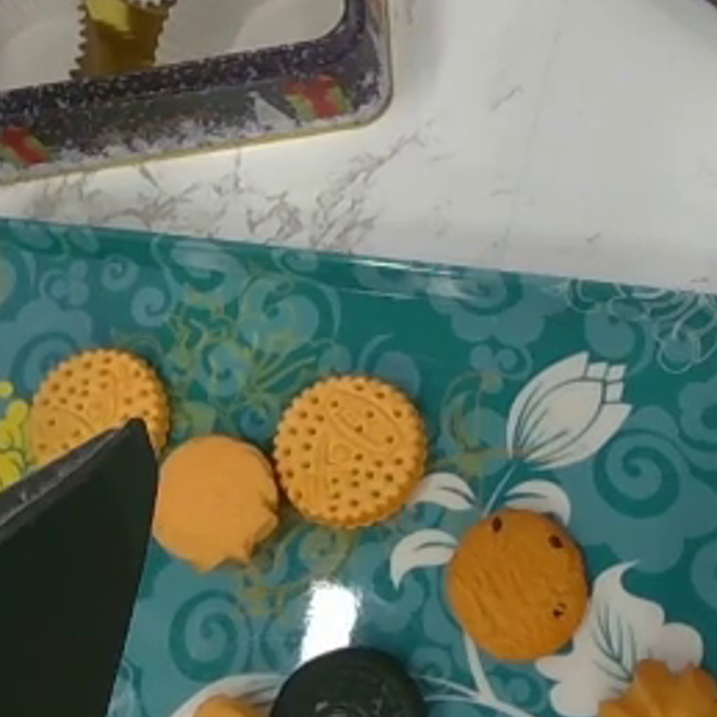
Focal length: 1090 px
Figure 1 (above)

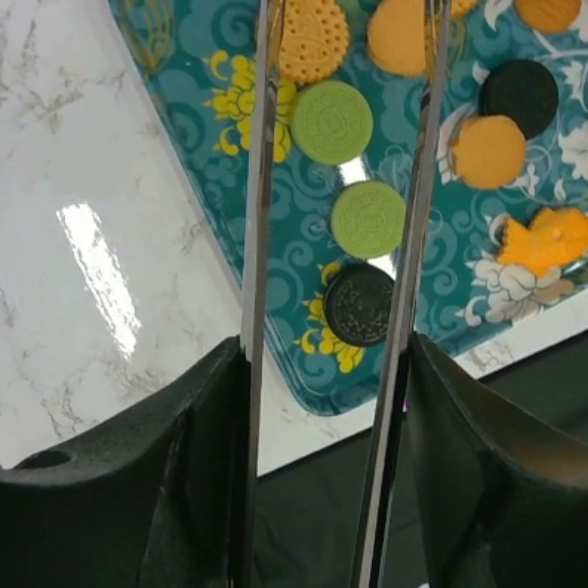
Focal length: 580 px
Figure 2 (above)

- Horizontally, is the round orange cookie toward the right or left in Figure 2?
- right
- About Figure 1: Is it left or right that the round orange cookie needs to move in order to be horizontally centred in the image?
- left
